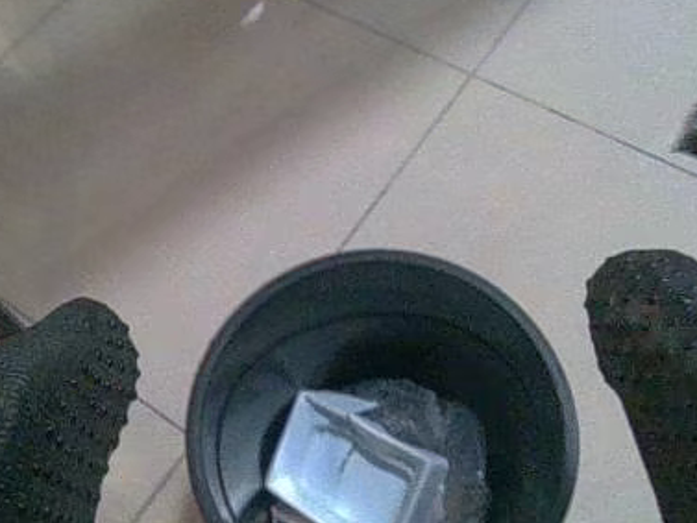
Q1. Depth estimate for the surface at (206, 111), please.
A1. Approximately 87.8 centimetres.

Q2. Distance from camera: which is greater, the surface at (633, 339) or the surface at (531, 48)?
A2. The surface at (531, 48).

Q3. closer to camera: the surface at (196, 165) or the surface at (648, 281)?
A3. The surface at (648, 281).

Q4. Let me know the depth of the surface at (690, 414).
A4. Approximately 7.3 centimetres.

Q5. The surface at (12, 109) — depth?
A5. Approximately 88.4 centimetres.

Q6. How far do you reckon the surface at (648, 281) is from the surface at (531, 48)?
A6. Approximately 87.5 centimetres.

